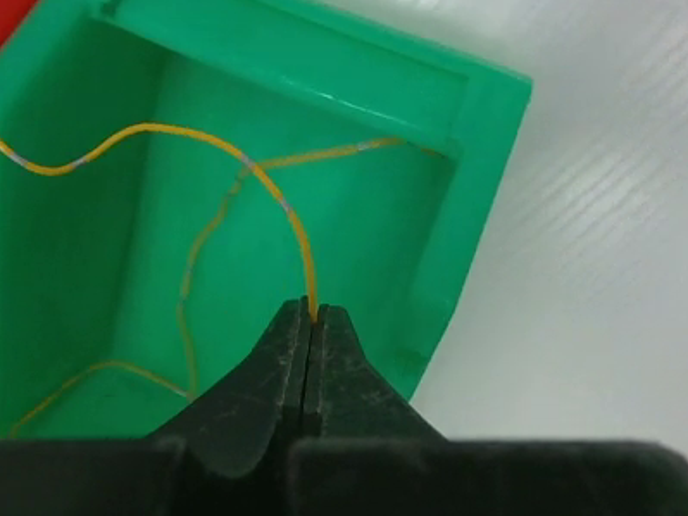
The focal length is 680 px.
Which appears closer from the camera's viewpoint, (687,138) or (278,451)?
(278,451)

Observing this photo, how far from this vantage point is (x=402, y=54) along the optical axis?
0.17 meters

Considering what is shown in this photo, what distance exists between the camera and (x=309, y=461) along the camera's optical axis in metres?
0.04

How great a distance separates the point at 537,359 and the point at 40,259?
16.2 centimetres

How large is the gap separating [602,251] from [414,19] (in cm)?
9.0

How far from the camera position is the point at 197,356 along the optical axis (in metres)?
0.27

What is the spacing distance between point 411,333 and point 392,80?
0.06 m

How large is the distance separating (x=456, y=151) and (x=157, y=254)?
0.14 meters

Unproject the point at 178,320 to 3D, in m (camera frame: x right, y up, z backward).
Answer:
(-0.064, -0.024, -0.260)

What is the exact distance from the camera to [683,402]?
223 mm

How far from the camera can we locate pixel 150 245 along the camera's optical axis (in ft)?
0.81

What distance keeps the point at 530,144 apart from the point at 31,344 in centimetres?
16.5

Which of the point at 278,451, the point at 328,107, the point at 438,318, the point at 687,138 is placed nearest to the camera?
the point at 278,451

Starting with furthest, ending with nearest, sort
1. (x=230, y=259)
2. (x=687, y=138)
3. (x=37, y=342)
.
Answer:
(x=230, y=259) > (x=37, y=342) > (x=687, y=138)

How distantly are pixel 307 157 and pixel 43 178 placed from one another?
0.08 m

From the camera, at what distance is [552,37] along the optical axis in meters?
0.18

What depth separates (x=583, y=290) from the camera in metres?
0.21

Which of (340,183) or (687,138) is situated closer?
(687,138)

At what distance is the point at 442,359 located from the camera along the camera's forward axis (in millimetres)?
240

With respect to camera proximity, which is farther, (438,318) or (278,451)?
(438,318)

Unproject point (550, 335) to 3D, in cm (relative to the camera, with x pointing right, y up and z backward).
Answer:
(6.9, -2.6, -22.5)

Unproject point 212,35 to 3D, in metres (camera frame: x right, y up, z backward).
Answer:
(-0.033, 0.056, -0.167)

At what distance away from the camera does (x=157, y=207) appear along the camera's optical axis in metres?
0.24
